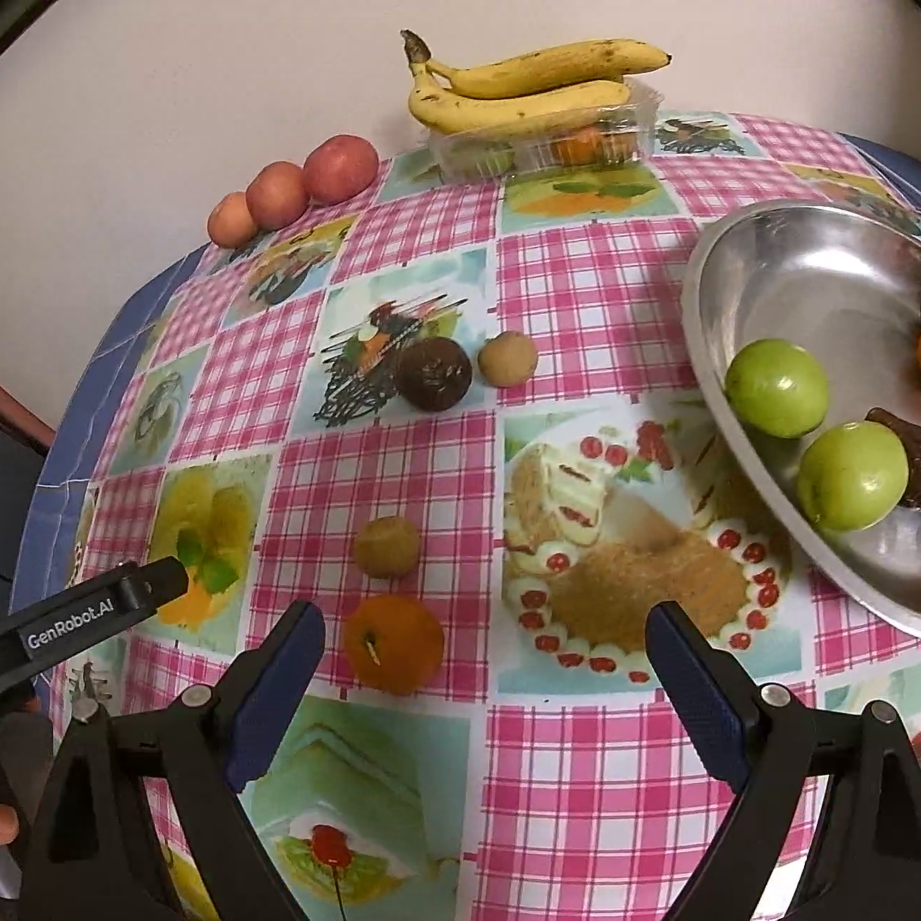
Query: Edge to edge, how wide is the dark round fruit? Tell me briefly.
Result: 1.3 inches or so.
Query: Compute the norm of the vector from the dark round fruit at pixel (433, 374) to the steel bowl at pixel (817, 256). Tell me briefly.
Result: Straight line: 9.0 inches.
Query: What's the camera's distance to the steel bowl? Tell me briefly.
Result: Somewhere near 6.5 inches.
